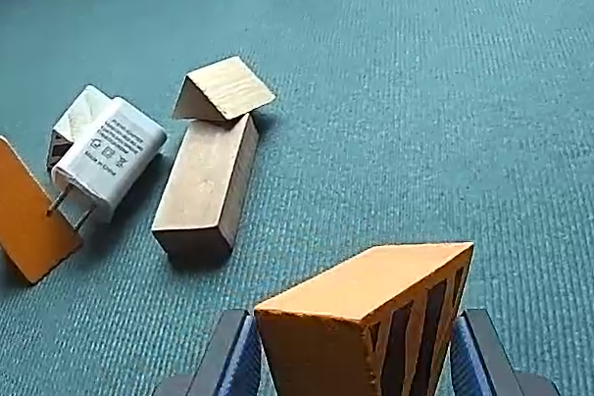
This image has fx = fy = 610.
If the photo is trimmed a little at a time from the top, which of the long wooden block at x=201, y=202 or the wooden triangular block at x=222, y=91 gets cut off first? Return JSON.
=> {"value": "the wooden triangular block"}
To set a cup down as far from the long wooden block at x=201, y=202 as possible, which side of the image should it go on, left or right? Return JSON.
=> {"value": "right"}
